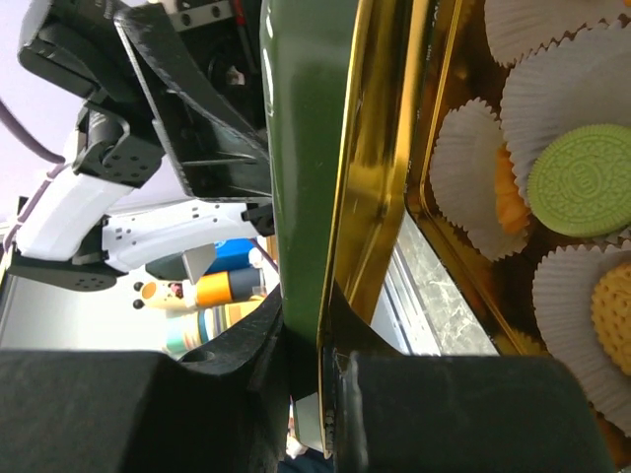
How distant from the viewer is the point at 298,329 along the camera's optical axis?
0.309 feet

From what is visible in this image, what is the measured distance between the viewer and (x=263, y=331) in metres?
0.089

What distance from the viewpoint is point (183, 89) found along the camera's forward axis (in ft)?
0.619

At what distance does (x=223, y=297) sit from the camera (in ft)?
9.445

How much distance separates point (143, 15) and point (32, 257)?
37.5 centimetres

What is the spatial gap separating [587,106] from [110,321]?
3203 mm

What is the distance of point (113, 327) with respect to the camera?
280.2cm

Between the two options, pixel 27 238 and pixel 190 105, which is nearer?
pixel 190 105

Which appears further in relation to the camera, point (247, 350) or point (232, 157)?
point (232, 157)

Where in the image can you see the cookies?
(588, 179)

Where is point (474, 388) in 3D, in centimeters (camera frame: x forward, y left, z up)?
(3.1, -1.2, -1.3)

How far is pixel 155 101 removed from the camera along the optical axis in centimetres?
19.8

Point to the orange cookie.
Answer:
(615,307)

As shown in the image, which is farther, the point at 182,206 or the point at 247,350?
the point at 182,206

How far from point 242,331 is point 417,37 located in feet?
0.531

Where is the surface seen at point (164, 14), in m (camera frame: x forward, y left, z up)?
(0.187, 0.078, 0.108)

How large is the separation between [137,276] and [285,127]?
3.213m

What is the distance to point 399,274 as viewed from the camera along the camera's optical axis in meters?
0.435

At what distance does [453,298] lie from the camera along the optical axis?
0.321 meters
